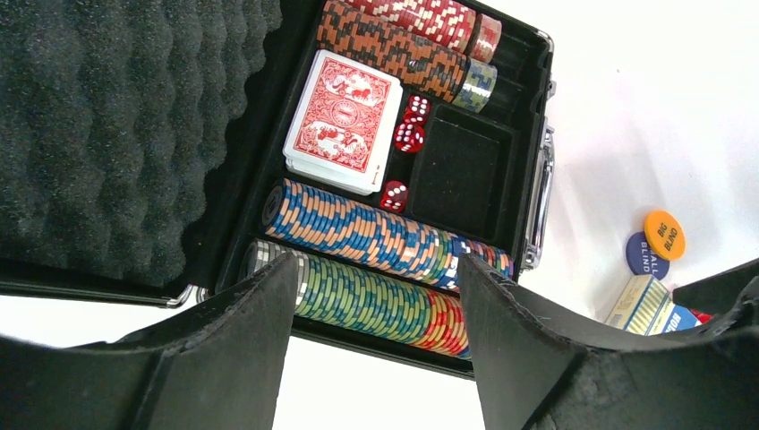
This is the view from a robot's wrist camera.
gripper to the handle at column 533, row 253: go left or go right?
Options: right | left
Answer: right
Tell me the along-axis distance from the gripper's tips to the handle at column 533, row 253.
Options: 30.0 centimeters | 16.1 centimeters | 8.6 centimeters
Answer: 8.6 centimeters
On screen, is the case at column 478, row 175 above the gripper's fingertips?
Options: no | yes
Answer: yes
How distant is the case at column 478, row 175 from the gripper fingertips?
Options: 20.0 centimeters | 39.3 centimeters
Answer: 20.0 centimeters
